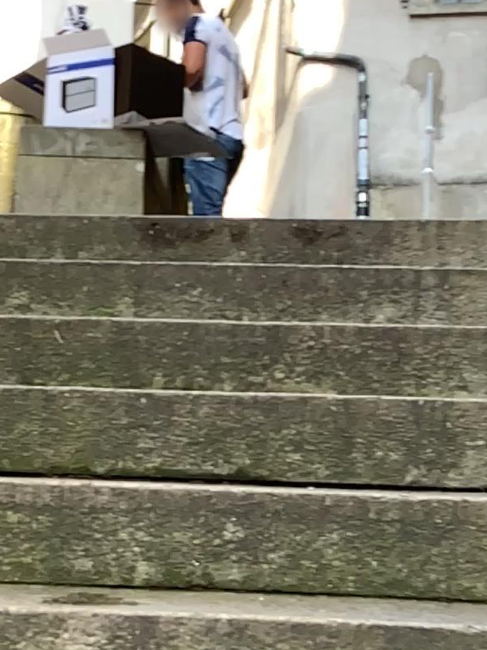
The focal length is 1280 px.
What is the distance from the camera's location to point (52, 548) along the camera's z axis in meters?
2.00

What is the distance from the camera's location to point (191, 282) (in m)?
2.96

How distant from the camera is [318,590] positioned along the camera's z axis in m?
1.93

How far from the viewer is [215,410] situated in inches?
95.4

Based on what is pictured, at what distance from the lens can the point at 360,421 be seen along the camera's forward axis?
238 cm

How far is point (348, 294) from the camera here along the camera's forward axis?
114 inches
